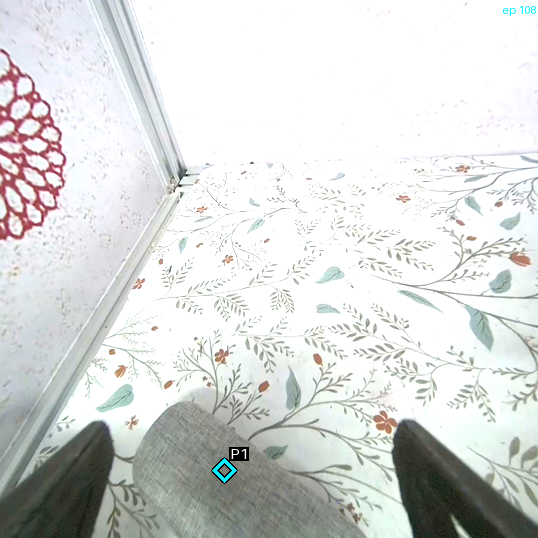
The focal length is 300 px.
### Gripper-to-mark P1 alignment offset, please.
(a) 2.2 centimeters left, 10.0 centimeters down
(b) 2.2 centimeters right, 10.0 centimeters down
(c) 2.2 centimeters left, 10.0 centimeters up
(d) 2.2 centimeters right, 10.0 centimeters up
a

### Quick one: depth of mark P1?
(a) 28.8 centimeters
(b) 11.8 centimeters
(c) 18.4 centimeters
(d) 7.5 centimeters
c

